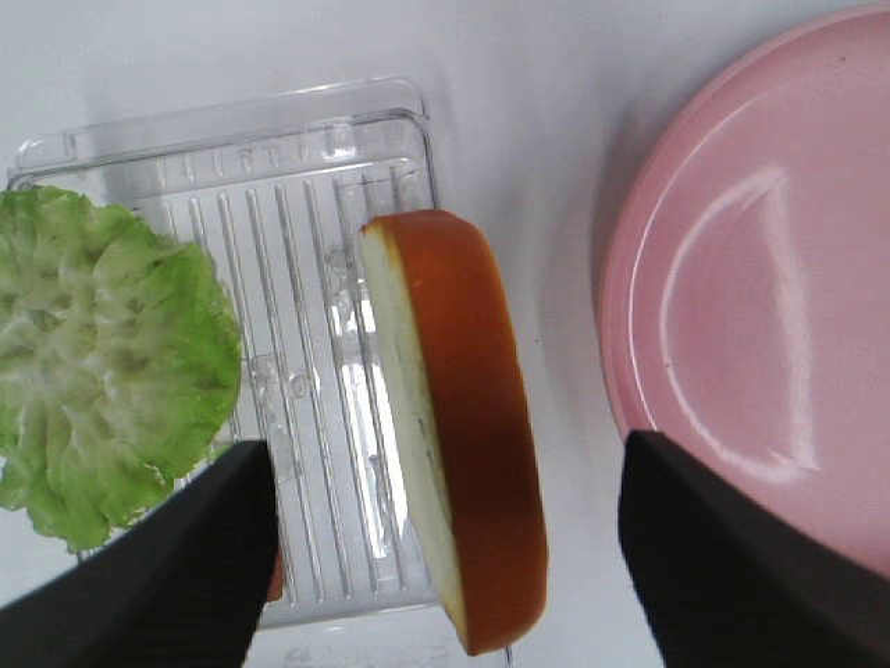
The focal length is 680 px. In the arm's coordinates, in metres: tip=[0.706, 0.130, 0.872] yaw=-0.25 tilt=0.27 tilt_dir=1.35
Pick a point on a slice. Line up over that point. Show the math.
Slice: pixel (452, 376)
Where the gripper would land: (441, 472)
Offset right in the picture ~ 0.002 m
Offset up in the picture ~ 0.018 m
Picture right, in the arm's axes = (cos(yaw), sin(yaw)) = (cos(-0.25), sin(-0.25)) = (0.969, -0.247)
Picture up, in the arm's axes = (-sin(yaw), cos(yaw)) = (0.247, 0.969)
Move = offset right * picture right + offset up * picture up = 0.002 * (0.969, -0.247) + 0.018 * (0.247, 0.969) = (0.006, 0.017) m
New position = tip + move = (0.706, 0.130) + (0.006, 0.017) = (0.712, 0.147) m
Length of the move = sqrt(0.006**2 + 0.017**2) = 0.018 m
Lined up before moving (within 0.02 m)? 0.018 < 0.02, so yes
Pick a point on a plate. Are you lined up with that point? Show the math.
Plate: pixel (746, 288)
Where the gripper would land: (441, 472)
Offset right in the picture ~ 0.113 m
Offset up in the picture ~ 0.026 m
Picture right, in the arm's axes = (cos(yaw), sin(yaw)) = (cos(-0.25), sin(-0.25)) = (0.969, -0.247)
Picture up, in the arm's axes = (-sin(yaw), cos(yaw)) = (0.247, 0.969)
Move = offset right * picture right + offset up * picture up = 0.113 * (0.969, -0.247) + 0.026 * (0.247, 0.969) = (0.116, -0.003) m
New position = tip + move = (0.706, 0.130) + (0.116, -0.003) = (0.822, 0.127) m
Length of the move = sqrt(0.116**2 + (-0.003)**2) = 0.116 m
Lined up (within 0.02 m)? 0.116 >= 0.02, so no
